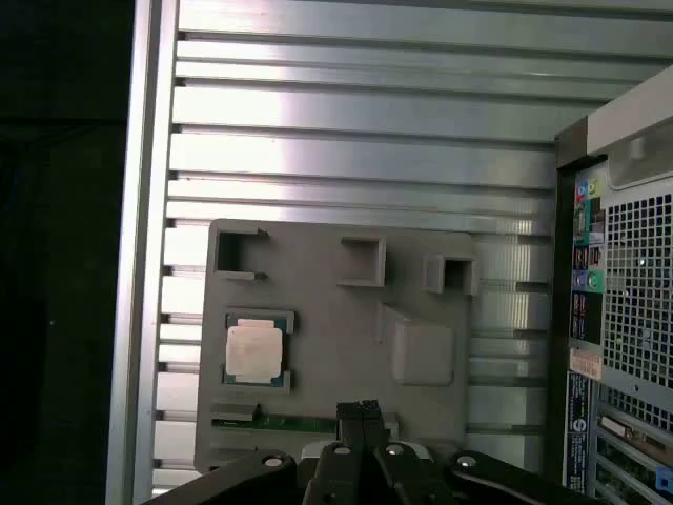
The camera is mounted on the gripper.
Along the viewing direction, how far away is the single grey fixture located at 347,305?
340 millimetres
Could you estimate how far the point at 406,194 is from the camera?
351 millimetres
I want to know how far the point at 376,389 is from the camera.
339 millimetres
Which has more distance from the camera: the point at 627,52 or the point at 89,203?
the point at 89,203
